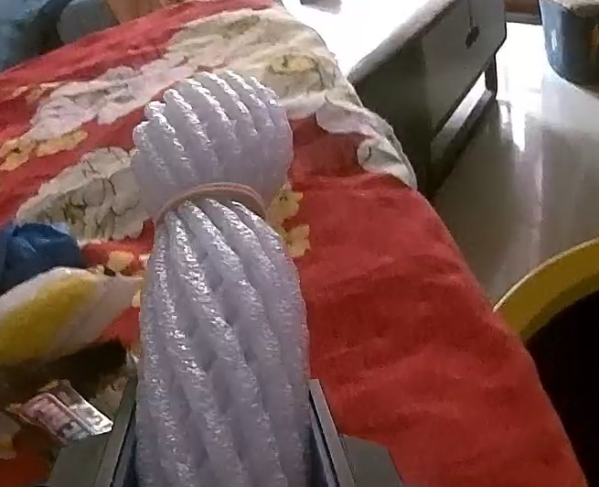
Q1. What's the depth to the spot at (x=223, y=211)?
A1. The depth is 12.7 centimetres.

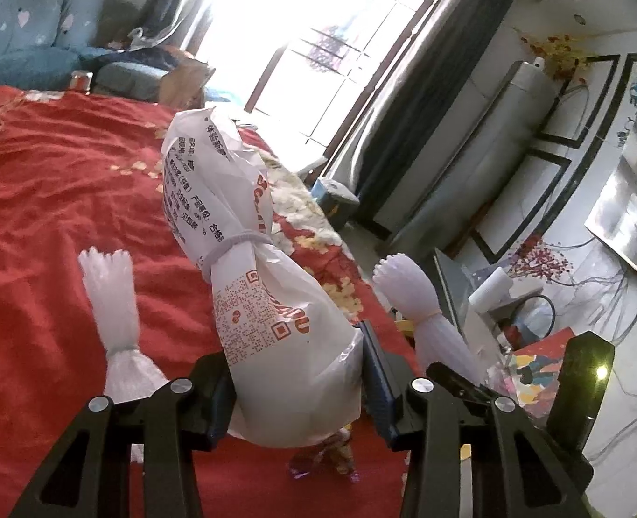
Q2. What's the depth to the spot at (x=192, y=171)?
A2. The depth is 11.9 centimetres.

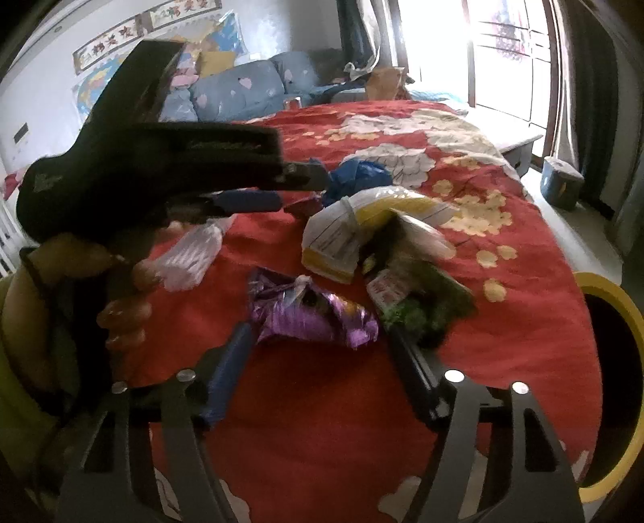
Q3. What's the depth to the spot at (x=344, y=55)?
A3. The depth is 187.4 centimetres.

